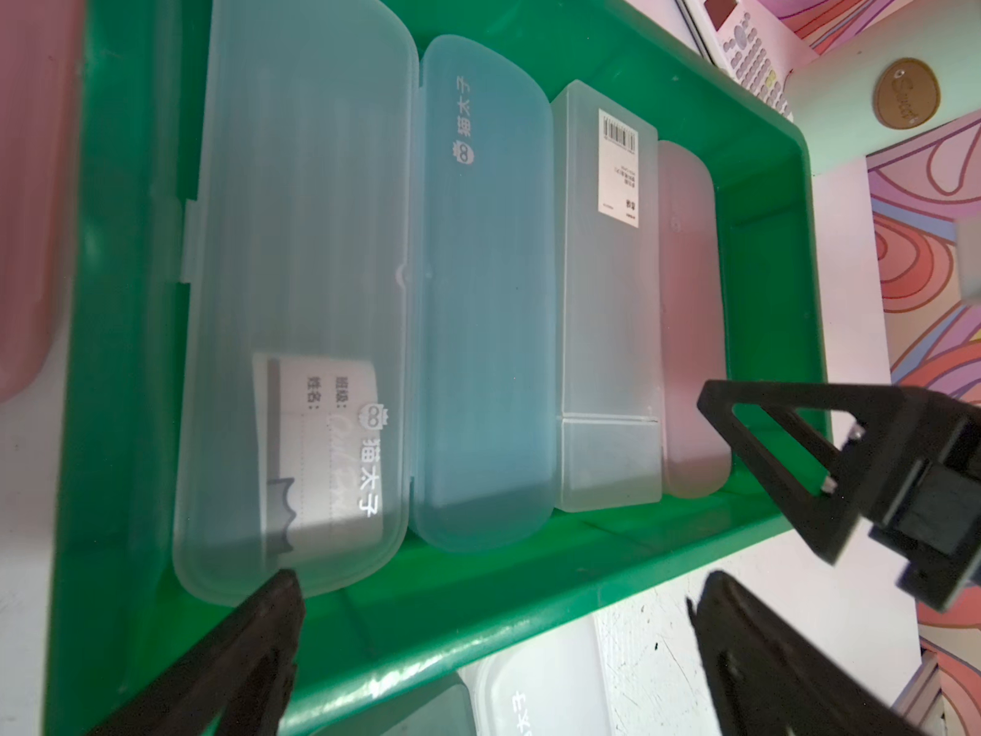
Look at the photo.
Where's the green storage box @ (620,555) relative to the claw, left or right?
right
Is the white printed sticker @ (616,136) higher or lower than the gripper's aim point in the wrist camera, and by what distance (cm)? Round it.
up 9 cm
how far from the pink case @ (698,458) are the gripper tips right now
Use cm. Round it.
20 cm
Does the white printed sticker @ (616,136) appear on the right-hand side relative to the gripper? Reply YES or NO.
YES
In the direction the gripper is pointing, how far off is the green storage box @ (620,555) (cm)? Round it.
6 cm
Along the direction of approach, how far does the white printed sticker @ (616,136) lie ahead of the tips (cm)? Round it.
20 cm
